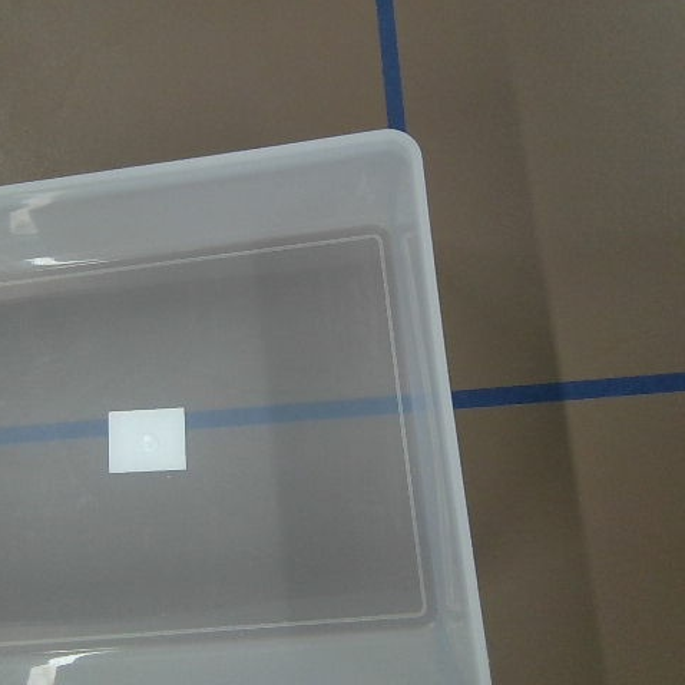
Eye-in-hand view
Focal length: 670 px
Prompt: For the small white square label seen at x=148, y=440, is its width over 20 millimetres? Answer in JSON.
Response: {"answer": true}

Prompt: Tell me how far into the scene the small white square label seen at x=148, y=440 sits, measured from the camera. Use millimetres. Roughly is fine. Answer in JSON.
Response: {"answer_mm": 383}

